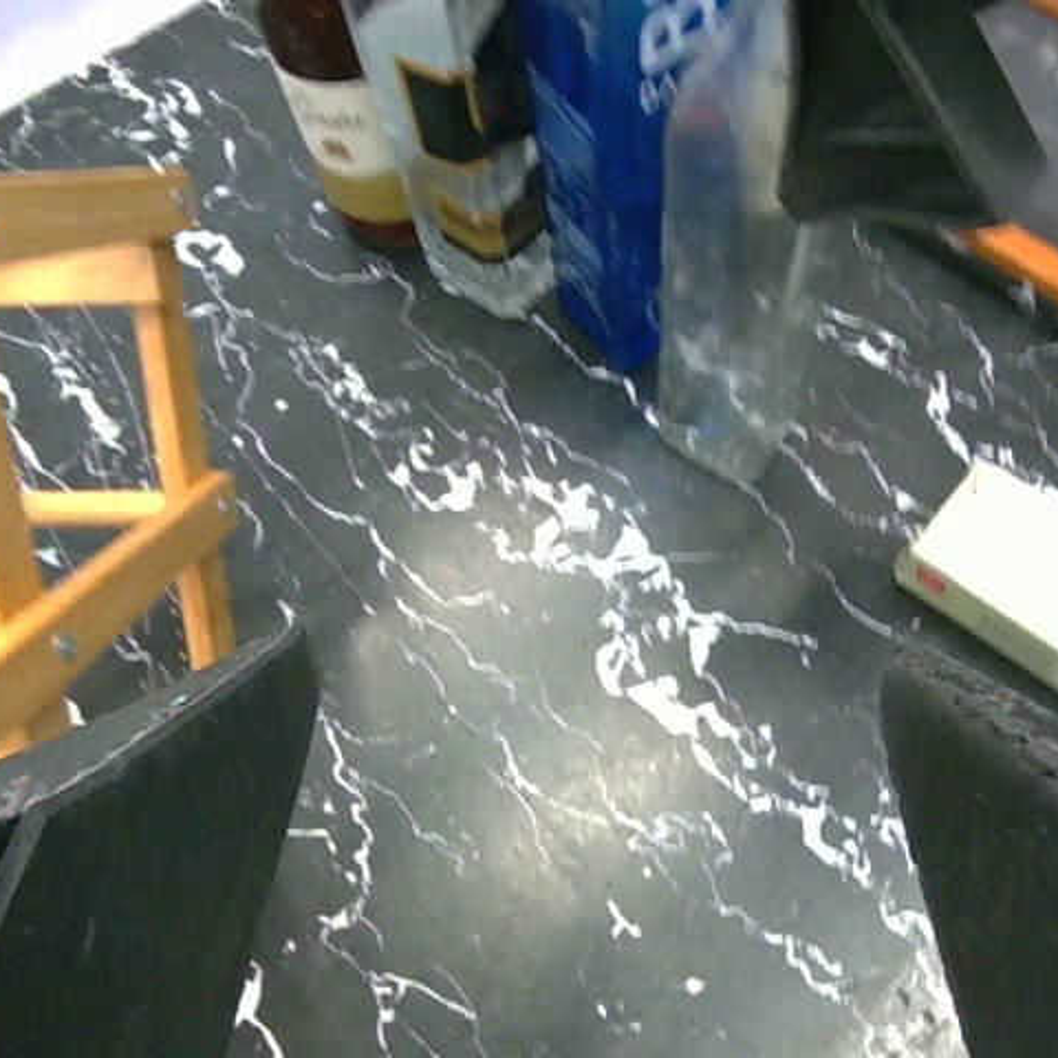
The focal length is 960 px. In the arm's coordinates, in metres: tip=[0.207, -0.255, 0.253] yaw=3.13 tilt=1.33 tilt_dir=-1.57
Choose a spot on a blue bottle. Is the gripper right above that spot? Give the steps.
Blue bottle: at (613, 49)
Going straight down, the gripper lands at: (615, 859)
Gap right in the image ≈ 0.002 m
Gap up in the image ≈ 0.228 m
Image right, in the arm's axes = (cos(yaw), sin(yaw)) = (cos(3.13), sin(3.13)) = (-1.000, 0.012)
Image up, in the arm's axes = (-sin(yaw), cos(yaw)) = (-0.012, -1.000)
Move = gap right × image right + gap up × image up = 0.002 × (-1.000, 0.012) + 0.228 × (-0.012, -1.000) = (-0.005, -0.228) m
Goal = tip + move = (0.207, -0.255) + (-0.005, -0.228) = (0.202, -0.483) m
Length of the move = √((-0.005)² + (-0.228)²) = 0.228 m
Lined up (within 0.02 m)? 0.228 ≥ 0.02, so no
